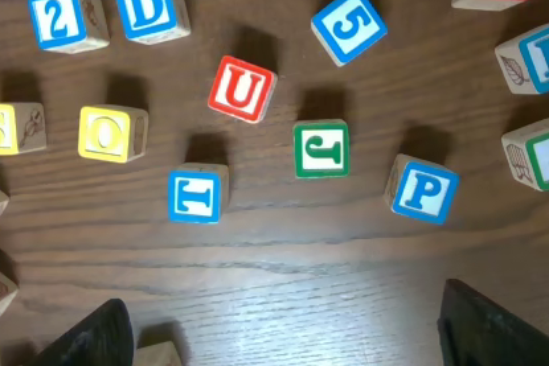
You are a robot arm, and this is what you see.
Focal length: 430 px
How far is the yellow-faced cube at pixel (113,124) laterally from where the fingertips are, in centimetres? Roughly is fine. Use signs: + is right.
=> -9
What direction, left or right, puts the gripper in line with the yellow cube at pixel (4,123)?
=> left
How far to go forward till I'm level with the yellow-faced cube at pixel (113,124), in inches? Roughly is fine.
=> 6
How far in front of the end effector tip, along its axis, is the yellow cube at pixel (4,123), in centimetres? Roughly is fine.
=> 17
